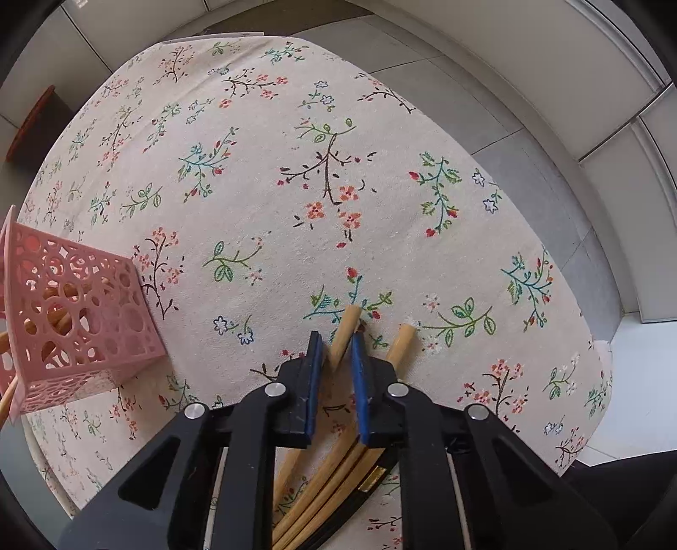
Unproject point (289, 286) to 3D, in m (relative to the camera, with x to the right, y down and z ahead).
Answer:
(-0.025, 0.004, 0.129)

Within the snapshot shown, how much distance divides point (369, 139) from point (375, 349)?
0.393 ft

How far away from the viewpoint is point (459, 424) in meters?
0.068

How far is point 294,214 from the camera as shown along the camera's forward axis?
135 millimetres

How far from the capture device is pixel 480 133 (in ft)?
1.426

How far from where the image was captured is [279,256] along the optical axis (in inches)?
5.18

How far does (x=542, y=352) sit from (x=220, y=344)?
0.189 meters

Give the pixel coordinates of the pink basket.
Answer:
(81, 322)

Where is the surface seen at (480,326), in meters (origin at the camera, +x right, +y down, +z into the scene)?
(0.076, 0.027, 0.124)

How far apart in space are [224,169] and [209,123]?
0.160 ft

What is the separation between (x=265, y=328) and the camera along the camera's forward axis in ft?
0.414

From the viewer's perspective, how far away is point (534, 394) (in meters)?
0.116

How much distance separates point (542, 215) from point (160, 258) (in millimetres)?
609

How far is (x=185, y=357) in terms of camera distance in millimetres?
124

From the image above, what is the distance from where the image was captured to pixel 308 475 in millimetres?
113

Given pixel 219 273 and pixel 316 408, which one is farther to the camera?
pixel 219 273

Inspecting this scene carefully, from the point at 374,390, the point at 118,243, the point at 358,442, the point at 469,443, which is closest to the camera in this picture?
the point at 469,443

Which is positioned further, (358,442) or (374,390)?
(358,442)
